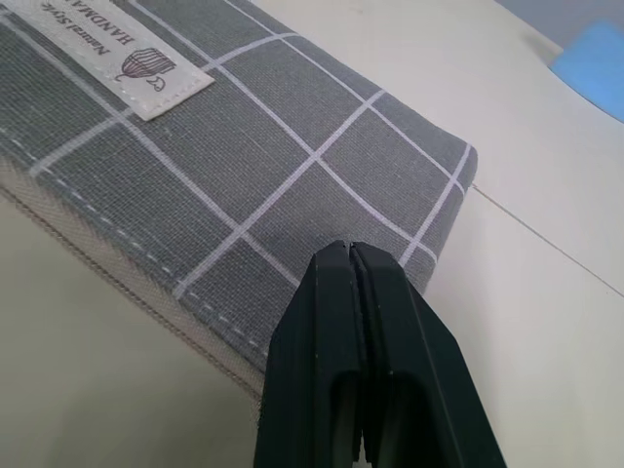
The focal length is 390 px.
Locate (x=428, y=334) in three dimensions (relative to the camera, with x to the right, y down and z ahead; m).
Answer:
(0.021, 0.017, 0.065)

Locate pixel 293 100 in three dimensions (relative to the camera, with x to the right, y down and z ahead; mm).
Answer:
(-4, -45, 131)

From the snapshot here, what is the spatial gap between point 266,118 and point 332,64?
0.051 metres

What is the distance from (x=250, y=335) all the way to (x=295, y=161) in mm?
55

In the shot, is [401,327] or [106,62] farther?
[106,62]

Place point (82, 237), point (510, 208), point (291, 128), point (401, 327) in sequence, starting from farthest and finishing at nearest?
point (510, 208), point (291, 128), point (82, 237), point (401, 327)

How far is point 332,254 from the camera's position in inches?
3.09

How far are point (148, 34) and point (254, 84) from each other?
37 millimetres

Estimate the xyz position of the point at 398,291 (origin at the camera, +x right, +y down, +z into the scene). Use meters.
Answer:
(0.017, 0.010, 0.070)

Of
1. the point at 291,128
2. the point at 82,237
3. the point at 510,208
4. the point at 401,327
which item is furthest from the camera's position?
the point at 510,208

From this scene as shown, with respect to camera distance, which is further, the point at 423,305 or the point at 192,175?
the point at 192,175

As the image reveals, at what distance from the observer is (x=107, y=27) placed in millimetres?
118

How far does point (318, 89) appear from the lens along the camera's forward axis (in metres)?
0.140

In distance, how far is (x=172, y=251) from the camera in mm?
88

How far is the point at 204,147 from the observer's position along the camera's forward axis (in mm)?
105

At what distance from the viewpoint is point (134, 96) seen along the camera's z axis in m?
0.105

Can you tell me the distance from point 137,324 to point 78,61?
0.074 metres

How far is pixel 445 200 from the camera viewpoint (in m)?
0.138

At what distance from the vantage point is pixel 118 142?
95 mm

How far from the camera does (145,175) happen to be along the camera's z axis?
9.4 cm

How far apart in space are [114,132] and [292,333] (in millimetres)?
71

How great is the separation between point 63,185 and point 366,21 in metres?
0.251

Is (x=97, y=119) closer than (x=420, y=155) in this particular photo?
Yes
